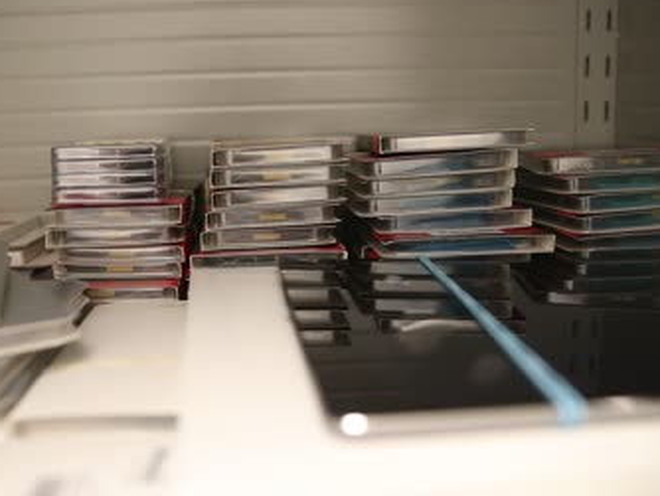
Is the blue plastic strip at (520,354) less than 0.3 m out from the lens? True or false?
false
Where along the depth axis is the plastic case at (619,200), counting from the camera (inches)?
28.6 in.
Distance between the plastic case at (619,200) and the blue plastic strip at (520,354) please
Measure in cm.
It comes to 26.9 cm.
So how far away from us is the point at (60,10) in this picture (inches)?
Looks like 32.4 in.
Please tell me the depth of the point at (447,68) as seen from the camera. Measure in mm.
That's 848 mm.
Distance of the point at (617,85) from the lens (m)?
Estimated at 0.860 m.
